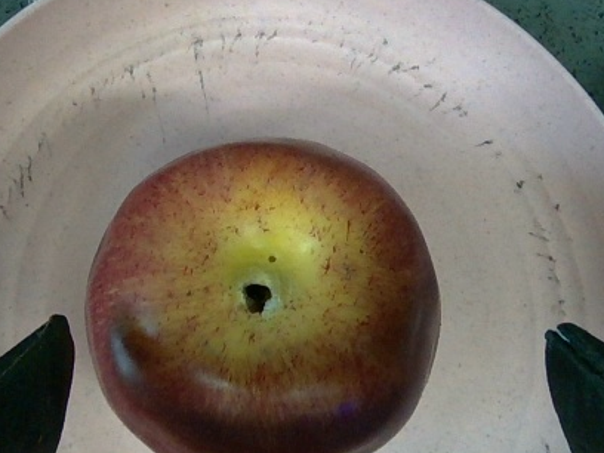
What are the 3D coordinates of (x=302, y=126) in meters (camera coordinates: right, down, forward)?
(0.000, -0.033, 0.196)

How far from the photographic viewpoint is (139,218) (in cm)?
11.5

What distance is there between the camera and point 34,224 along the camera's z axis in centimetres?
16.5

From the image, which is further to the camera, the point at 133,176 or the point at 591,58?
the point at 591,58

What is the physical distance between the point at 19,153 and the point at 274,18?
0.304 feet

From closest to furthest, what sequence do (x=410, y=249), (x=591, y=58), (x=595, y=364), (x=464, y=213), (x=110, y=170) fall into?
(x=595, y=364) → (x=410, y=249) → (x=110, y=170) → (x=464, y=213) → (x=591, y=58)

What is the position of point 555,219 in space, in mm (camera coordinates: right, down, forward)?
(83, -2, 202)

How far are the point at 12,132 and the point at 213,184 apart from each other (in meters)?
0.083

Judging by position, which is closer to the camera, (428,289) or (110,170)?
(428,289)

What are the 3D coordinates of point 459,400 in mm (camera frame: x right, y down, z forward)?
(48, 53, 185)

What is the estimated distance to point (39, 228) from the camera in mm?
165

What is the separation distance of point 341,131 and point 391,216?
0.086 meters

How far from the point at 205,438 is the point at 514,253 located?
134 millimetres

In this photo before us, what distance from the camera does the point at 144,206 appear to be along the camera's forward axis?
11.6cm

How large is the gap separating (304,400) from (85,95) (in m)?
0.121

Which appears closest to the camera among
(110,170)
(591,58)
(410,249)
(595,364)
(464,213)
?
(595,364)

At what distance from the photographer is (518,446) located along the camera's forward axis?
0.184 metres

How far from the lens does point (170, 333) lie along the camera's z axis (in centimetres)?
10.3

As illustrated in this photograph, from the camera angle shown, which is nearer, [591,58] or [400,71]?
[400,71]

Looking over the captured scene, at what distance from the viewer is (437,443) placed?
0.591 feet

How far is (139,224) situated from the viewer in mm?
113

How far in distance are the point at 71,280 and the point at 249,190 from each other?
3.14 inches

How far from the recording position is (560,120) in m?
0.197
